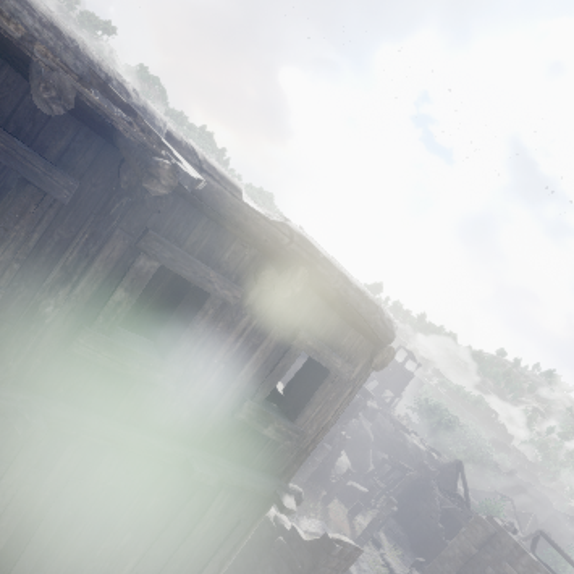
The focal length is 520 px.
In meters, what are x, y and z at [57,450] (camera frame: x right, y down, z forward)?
(-2.47, 1.76, 5.22)

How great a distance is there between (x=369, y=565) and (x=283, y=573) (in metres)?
19.6

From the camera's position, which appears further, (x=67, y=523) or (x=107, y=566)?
(x=107, y=566)

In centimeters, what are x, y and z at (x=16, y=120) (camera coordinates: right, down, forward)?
(-216, -130, 410)

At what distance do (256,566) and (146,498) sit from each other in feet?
29.9

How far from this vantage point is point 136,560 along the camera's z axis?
6547 millimetres

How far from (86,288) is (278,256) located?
2.11 meters

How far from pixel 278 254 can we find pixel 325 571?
33.5 ft

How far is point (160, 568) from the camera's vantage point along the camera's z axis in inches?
272

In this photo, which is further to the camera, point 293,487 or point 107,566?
point 293,487

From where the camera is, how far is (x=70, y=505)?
555 centimetres

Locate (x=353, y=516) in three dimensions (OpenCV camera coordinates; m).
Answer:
(4.42, 15.86, 34.53)

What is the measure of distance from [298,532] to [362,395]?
71.5 feet

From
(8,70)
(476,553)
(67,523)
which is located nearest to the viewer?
(8,70)

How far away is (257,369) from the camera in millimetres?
6406

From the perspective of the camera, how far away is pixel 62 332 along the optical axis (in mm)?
4867

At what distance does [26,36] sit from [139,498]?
17.1 feet

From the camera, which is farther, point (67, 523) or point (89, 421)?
point (67, 523)

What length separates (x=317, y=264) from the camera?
6196 millimetres

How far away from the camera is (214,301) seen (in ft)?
18.5

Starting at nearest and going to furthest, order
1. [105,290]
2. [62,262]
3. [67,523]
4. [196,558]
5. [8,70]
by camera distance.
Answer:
[8,70]
[62,262]
[105,290]
[67,523]
[196,558]

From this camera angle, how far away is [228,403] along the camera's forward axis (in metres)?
6.37

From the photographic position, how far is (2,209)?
4.39 m
